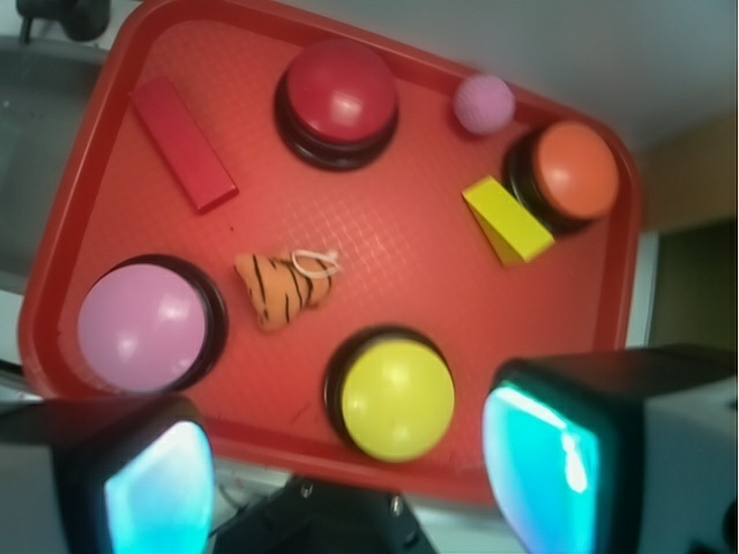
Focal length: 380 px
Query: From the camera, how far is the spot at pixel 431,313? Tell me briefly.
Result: 27.0cm, roughly.
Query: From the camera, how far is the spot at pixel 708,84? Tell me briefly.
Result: 23.0cm, roughly.
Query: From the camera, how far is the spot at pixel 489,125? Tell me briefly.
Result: 26.5cm, roughly.
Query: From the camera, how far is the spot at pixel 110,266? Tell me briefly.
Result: 23.5cm, roughly.
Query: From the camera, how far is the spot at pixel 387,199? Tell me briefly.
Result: 27.1cm, roughly.
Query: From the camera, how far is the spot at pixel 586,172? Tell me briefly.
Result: 26.2cm, roughly.
